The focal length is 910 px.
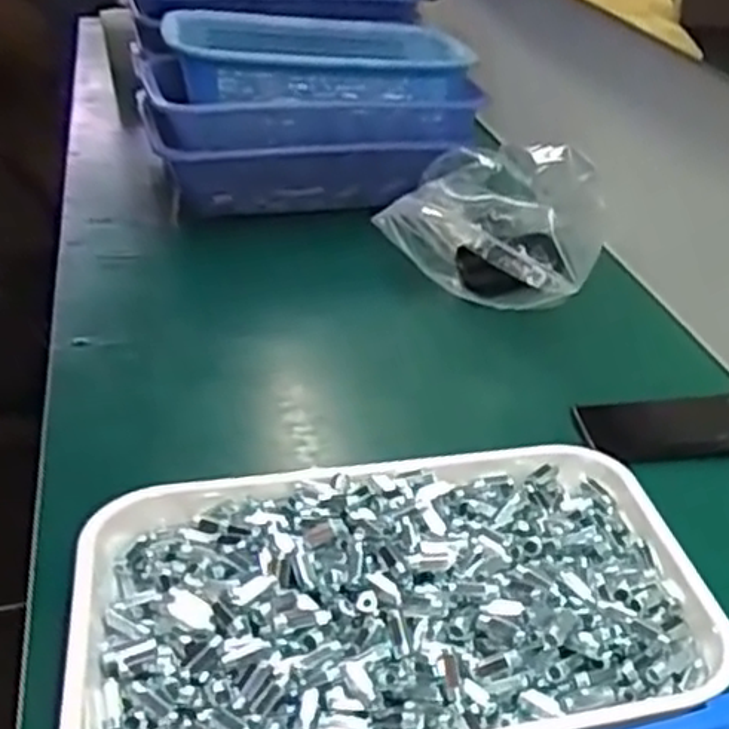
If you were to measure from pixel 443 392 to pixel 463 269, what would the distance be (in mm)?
163

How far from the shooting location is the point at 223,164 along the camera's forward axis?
3.458ft

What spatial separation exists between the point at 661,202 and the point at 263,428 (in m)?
0.569

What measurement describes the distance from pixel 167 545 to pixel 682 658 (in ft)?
1.027

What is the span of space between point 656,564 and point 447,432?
12.15 inches

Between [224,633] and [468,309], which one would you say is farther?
[468,309]

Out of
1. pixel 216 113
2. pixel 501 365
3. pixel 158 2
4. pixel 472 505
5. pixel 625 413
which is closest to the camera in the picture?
pixel 472 505

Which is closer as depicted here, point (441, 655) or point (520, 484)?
point (441, 655)

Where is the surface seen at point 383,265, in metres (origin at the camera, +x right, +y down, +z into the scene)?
(0.025, -0.094, 0.942)

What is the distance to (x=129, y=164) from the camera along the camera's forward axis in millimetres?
1296

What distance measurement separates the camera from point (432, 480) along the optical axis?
599 millimetres

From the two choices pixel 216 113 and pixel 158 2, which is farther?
pixel 158 2

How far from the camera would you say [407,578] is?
505 millimetres

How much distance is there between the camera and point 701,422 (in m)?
0.704

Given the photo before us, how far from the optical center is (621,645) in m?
0.474

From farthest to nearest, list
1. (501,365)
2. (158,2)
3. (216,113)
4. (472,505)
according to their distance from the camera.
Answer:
(158,2)
(216,113)
(501,365)
(472,505)

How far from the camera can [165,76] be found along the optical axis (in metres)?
1.207

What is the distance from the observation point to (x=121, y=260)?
102.8 centimetres

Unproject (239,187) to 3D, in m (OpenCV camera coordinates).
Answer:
(-0.127, -0.185, 1.079)

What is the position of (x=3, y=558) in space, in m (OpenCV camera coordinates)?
(-0.607, 0.344, 1.662)

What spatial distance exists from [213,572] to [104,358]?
1.177 ft

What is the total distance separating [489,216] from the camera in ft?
2.960
